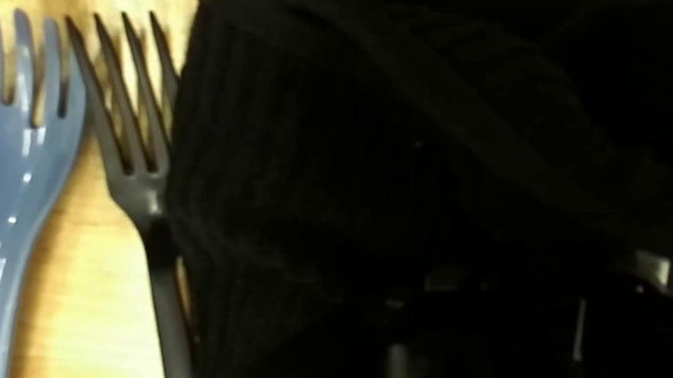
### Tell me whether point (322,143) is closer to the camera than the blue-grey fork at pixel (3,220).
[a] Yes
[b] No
a

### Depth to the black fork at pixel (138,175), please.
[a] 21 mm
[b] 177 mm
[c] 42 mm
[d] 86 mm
b

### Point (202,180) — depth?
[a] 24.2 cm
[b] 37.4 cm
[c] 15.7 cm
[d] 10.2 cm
c

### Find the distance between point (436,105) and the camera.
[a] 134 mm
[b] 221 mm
a

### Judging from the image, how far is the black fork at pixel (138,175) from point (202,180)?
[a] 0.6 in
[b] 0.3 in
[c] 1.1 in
c

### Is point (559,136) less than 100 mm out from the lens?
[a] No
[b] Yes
a

